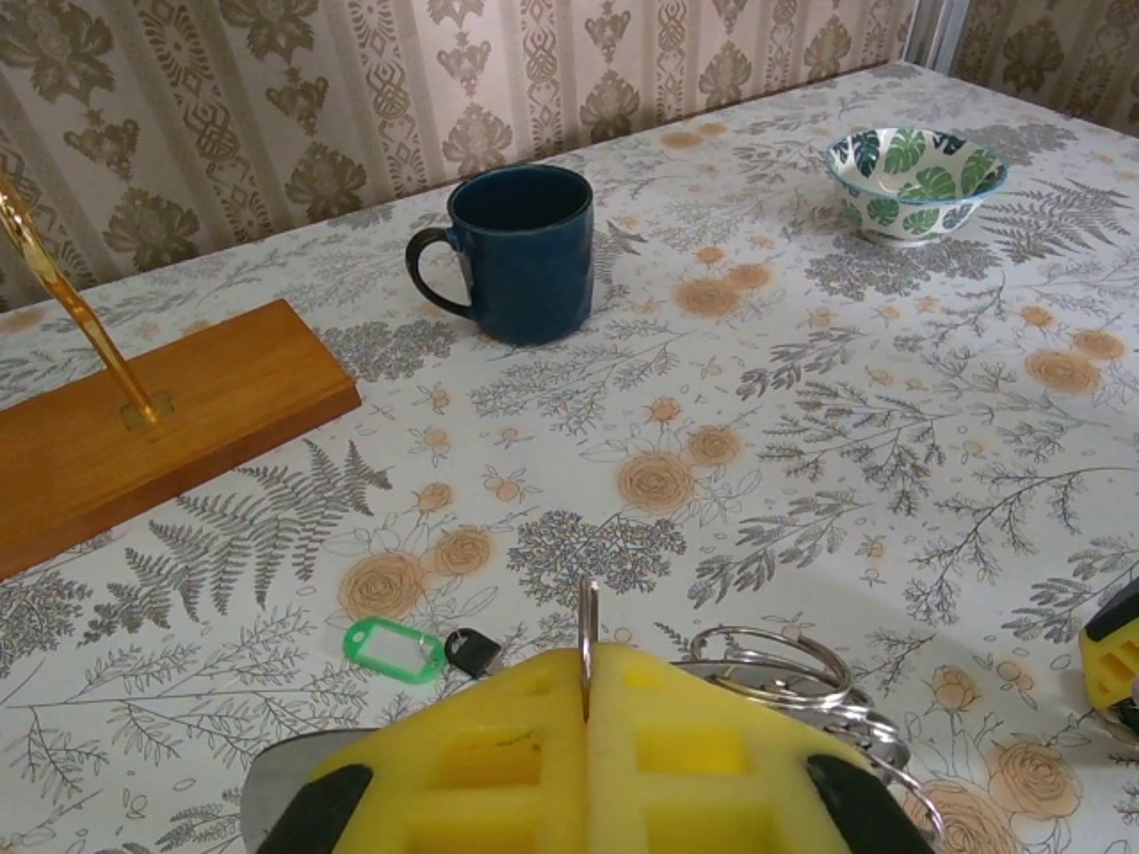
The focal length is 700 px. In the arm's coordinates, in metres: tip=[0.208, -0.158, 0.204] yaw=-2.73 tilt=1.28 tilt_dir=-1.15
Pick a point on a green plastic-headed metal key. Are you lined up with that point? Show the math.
Green plastic-headed metal key: pixel (395, 650)
Spot straight below the gripper: below the picture
Gap right in the picture ≈ -0.090 m
Gap up in the picture ≈ 0.112 m
Picture right, in the arm's axes = (cos(yaw), sin(yaw)) = (cos(-2.73), sin(-2.73)) = (-0.916, -0.400)
Picture up, in the arm's axes = (-sin(yaw), cos(yaw)) = (0.400, -0.916)
Move = gap right × picture right + gap up × picture up = -0.090 × (-0.916, -0.400) + 0.112 × (0.400, -0.916) = (0.127, -0.067) m
Target = tip + move = (0.208, -0.158) + (0.127, -0.067) = (0.335, -0.225) m
Length of the move = √(0.127² + (-0.067)²) = 0.144 m
Lined up (within 0.02 m)? 0.144 ≥ 0.02, so no
